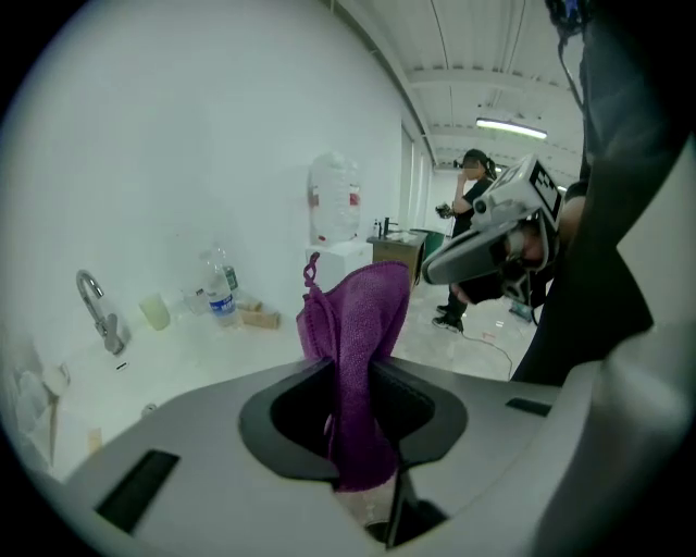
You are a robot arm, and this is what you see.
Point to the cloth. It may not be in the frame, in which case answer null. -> (364, 310)
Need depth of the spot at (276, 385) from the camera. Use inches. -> The spot at (276, 385) has a depth from the camera of 2.6 inches.
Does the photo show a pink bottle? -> No
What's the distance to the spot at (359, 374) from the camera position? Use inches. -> The z-distance from the camera to the spot at (359, 374) is 3.7 inches.
